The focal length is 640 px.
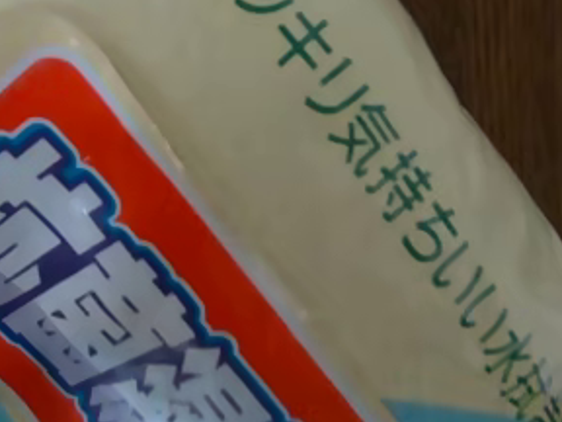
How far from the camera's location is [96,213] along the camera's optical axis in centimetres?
7.5

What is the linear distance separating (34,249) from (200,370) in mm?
25

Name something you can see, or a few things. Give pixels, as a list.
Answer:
- packet (246, 206)

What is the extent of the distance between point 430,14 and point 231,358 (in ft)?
0.216

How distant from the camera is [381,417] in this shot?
82 millimetres

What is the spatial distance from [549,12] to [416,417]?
0.235ft

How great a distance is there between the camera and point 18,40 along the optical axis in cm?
7.1

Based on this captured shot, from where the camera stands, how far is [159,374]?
79 mm

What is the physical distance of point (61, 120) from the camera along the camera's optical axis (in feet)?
0.239

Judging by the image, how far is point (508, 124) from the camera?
110 millimetres

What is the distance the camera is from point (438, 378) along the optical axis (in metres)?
0.083

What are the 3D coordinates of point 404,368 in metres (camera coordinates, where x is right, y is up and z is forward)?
(0.016, -0.020, 0.082)

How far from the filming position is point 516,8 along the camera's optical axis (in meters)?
0.107

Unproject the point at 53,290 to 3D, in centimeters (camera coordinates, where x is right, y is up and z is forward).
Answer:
(-2.8, -1.0, 7.7)

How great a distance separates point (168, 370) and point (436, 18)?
0.234 ft
